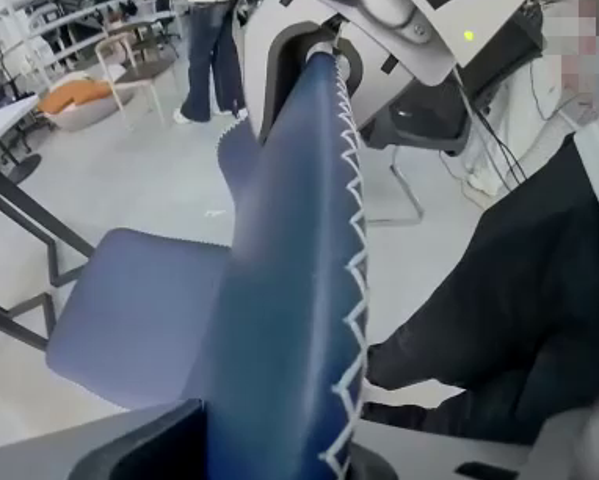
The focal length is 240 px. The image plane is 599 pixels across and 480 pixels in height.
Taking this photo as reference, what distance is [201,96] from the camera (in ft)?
4.76

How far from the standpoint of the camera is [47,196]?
103.5 cm

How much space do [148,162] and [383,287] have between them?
4.894 feet

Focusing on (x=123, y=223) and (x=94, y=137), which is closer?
(x=123, y=223)

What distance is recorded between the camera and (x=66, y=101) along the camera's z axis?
1.32 meters

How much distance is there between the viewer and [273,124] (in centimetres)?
16.9

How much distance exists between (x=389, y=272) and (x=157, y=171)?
4.445ft

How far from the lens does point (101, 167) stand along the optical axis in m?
1.23

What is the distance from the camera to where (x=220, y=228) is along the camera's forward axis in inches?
41.83

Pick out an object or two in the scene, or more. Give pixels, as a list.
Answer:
- backrest (289,276)

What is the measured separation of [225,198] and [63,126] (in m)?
1.91

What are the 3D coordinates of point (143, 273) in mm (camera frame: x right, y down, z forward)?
(-328, 64, 426)

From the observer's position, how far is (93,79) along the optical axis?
160.6 centimetres

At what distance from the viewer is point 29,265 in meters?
0.73

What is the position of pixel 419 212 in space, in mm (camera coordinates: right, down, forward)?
(660, -161, 1334)

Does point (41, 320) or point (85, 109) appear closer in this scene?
point (41, 320)

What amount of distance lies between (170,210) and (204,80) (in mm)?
977

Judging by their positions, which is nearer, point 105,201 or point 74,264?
point 74,264
